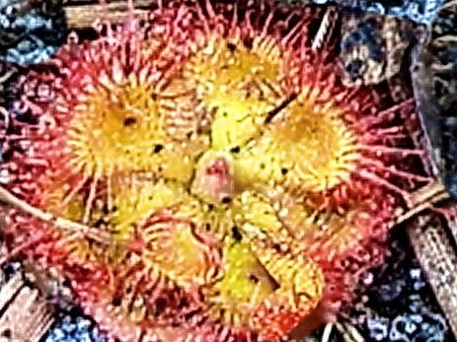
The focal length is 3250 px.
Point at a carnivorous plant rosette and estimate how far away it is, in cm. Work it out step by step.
Pixel: (201, 174)
Edges: (6, 166), (409, 186)
Apparent span = √((409 − 6)² + (186 − 166)²) = 403 px
Physical span ≈ 2.8 cm
Depth = focal length × physical span ÷ apparent span = 3250 × 2.8 ÷ 403 = 22.6 cm
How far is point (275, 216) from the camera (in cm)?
22.5
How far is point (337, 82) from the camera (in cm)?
22.9
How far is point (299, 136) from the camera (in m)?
0.23
